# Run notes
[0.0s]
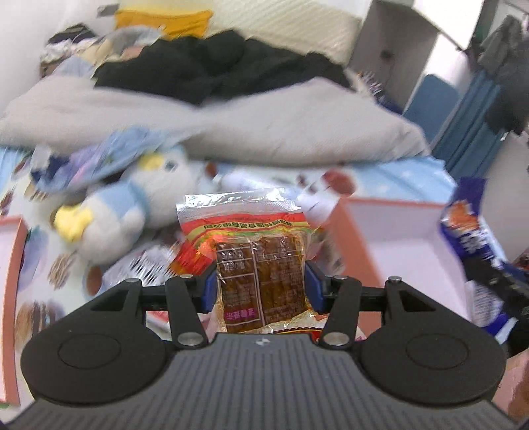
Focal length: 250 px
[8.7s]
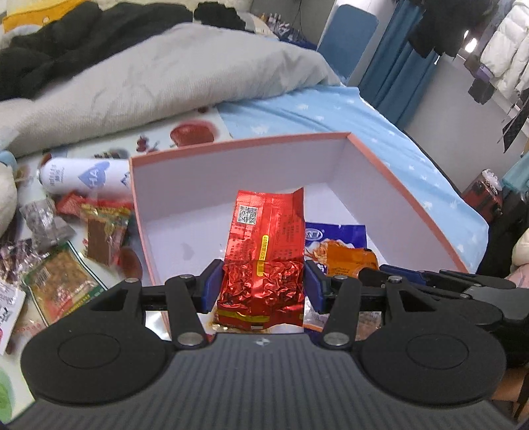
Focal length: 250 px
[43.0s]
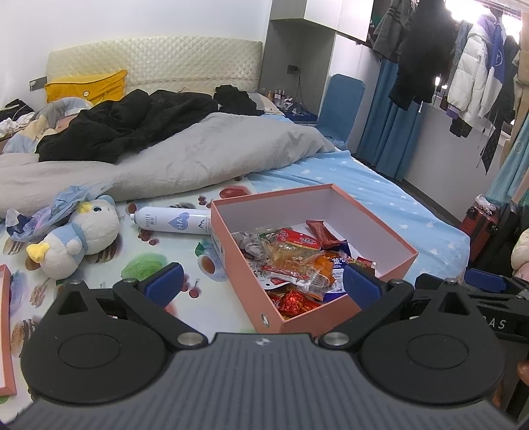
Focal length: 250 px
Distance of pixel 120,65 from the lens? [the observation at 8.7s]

Approx. 43cm

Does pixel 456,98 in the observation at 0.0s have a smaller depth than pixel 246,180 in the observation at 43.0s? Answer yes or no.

No

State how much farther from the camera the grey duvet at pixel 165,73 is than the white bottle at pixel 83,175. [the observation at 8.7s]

Approx. 16cm

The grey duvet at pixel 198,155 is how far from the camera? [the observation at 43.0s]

Approx. 76cm

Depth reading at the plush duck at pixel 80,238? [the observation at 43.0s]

Approx. 40cm

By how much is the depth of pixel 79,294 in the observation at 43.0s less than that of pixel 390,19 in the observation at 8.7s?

145cm

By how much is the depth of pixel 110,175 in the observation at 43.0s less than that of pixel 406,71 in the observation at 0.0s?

97cm

